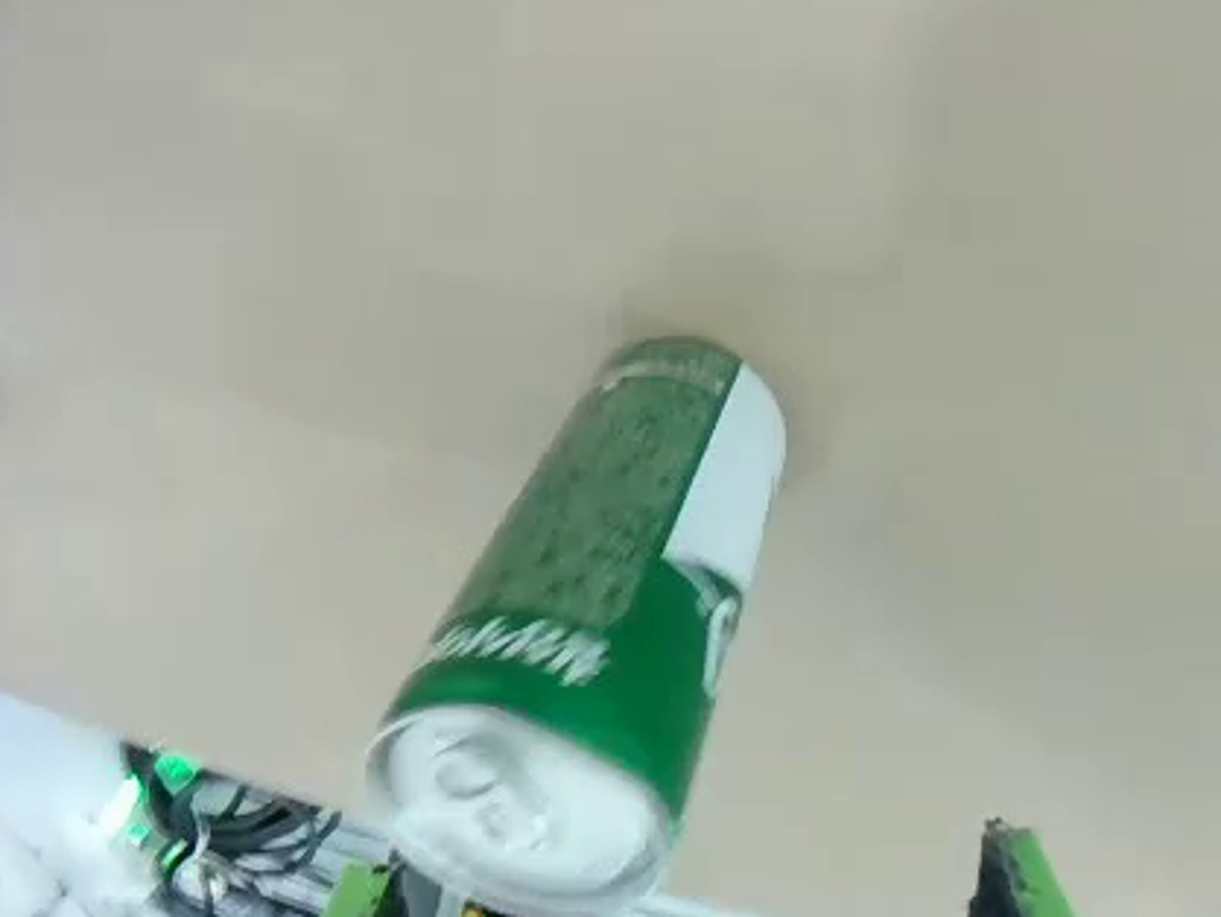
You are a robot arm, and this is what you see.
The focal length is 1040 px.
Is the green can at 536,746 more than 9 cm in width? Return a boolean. false
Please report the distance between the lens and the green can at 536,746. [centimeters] 15 cm
